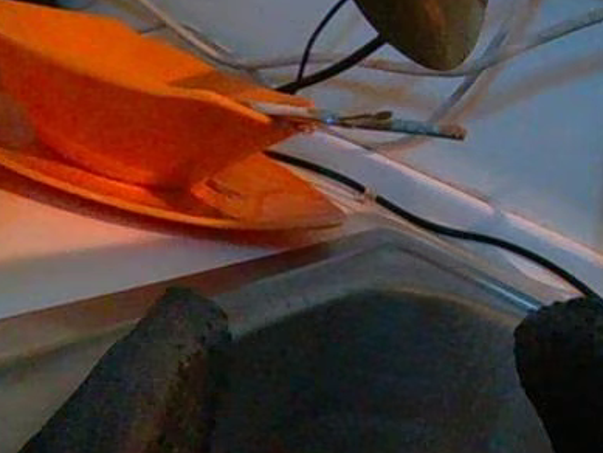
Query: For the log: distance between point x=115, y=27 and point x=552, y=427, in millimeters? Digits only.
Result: 388
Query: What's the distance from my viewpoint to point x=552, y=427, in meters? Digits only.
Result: 0.088
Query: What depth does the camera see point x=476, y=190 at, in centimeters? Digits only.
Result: 45.2
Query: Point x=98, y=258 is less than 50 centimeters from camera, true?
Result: yes
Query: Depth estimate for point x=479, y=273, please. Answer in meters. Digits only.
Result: 0.384
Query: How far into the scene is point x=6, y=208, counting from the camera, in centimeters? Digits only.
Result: 24.4
